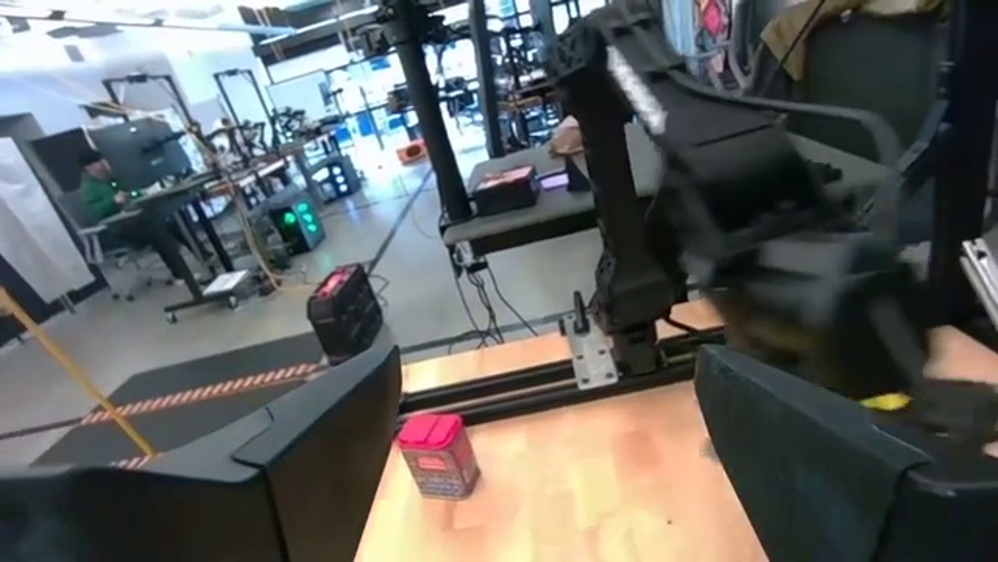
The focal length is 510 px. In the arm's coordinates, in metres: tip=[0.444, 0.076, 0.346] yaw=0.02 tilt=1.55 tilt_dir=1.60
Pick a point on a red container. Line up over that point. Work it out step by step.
Red container: at (434, 444)
Going straight down, the gripper lands: below the image
Error right in the image ≈ -0.157 m
Error up in the image ≈ 0.328 m
Image right, in the arm's axes = (cos(yaw), sin(yaw)) = (cos(0.02), sin(0.02)) = (1.000, 0.020)
Image up, in the arm's axes = (-sin(yaw), cos(yaw)) = (-0.020, 1.000)
Move = error right · image right + error up · image up = -0.157 · (1.000, 0.020) + 0.328 · (-0.020, 1.000) = (-0.164, 0.325) m
Target = tip + move = (0.444, 0.076) + (-0.164, 0.325) = (0.280, 0.401) m
Distance to move = √((-0.164)² + 0.325²) = 0.364 m
Already lined up (within 0.02 m)? 0.364 ≥ 0.02, so no
